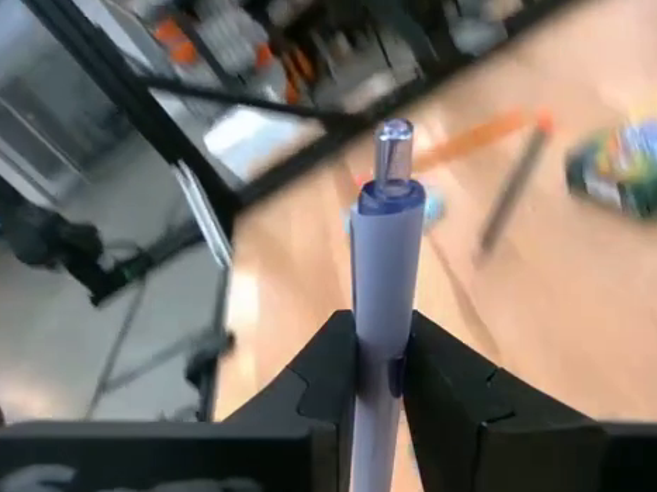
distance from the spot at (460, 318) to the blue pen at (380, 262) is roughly 9.9 inches
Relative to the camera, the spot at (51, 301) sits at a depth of 138.4 inches.
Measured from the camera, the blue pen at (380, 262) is 3.0 inches away.
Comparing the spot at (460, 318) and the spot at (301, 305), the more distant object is the spot at (301, 305).
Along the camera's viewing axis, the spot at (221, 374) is 16.4 inches out.
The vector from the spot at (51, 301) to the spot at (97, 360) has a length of 56.6 inches.
